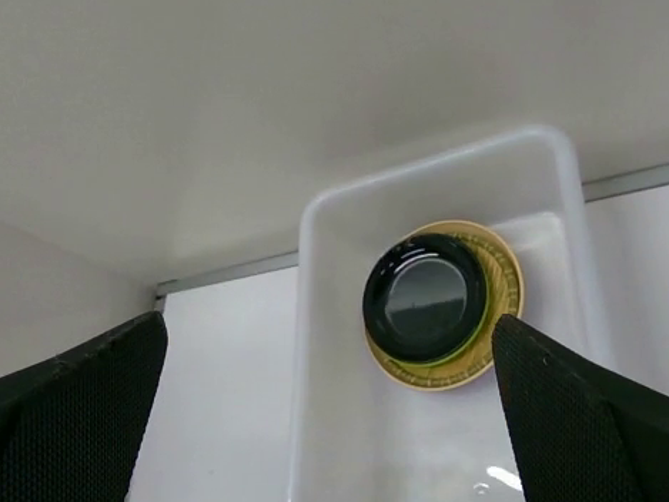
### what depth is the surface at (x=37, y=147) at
about 62.6 centimeters

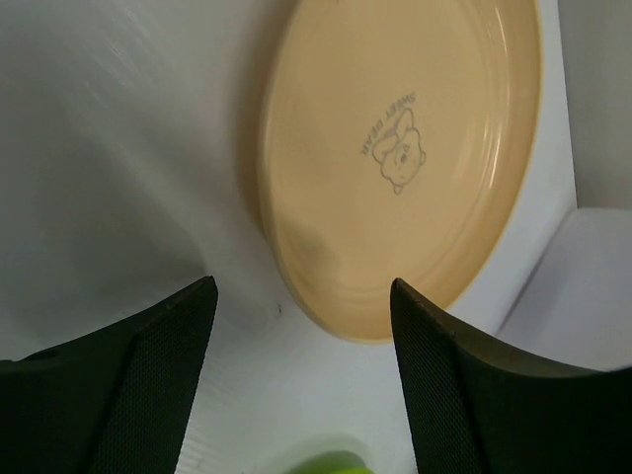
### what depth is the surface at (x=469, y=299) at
about 31.5 centimeters

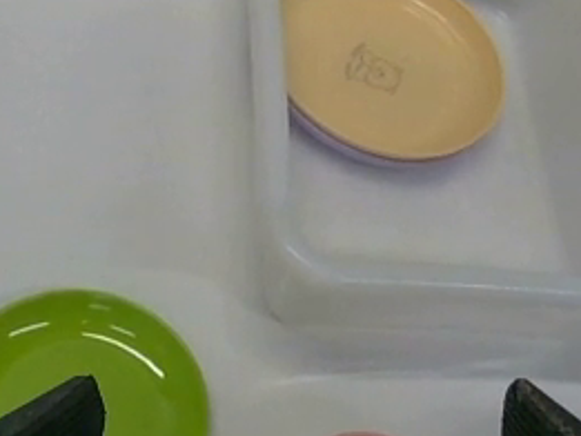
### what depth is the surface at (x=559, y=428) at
about 11.5 centimeters

